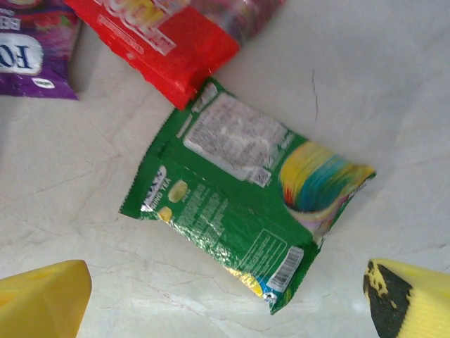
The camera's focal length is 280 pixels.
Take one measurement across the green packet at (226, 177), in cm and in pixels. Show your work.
Physical size ≈ 15.7 cm
Edge pixels: (159, 132), (322, 241)
Size in the image = √((322 - 159)² + (241 - 132)²) = 196 px
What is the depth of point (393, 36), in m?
0.215
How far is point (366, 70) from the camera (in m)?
0.219
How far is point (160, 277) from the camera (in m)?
0.258
